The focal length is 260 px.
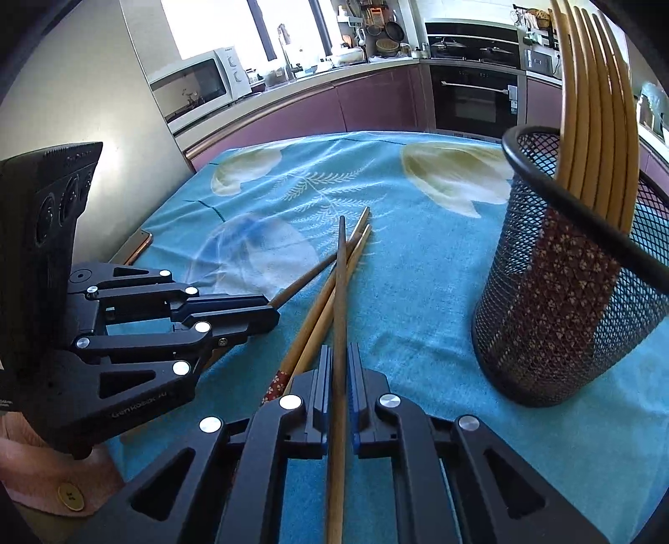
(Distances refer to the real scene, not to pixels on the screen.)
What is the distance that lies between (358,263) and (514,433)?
0.136m

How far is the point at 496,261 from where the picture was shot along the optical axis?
0.102 meters

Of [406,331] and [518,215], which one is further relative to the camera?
[406,331]

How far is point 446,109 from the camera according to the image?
1.634 m

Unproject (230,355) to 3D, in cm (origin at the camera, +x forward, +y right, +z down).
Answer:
(14.5, -6.5, 4.0)

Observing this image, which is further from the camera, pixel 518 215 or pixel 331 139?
pixel 331 139

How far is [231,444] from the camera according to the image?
6.2 cm

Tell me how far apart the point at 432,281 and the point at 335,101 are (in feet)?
3.482

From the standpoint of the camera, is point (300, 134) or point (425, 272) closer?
point (425, 272)

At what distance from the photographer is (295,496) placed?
0.087 m

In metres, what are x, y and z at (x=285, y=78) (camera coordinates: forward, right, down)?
(1.084, -0.290, -1.213)

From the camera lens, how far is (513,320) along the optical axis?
0.089 m

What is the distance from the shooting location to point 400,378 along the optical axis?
115mm

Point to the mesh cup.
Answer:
[565, 314]

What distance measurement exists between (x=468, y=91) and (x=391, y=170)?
213.7 cm

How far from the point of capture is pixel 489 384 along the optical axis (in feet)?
0.329

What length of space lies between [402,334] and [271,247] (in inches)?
4.89

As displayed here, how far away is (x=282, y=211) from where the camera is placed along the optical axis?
0.751 ft
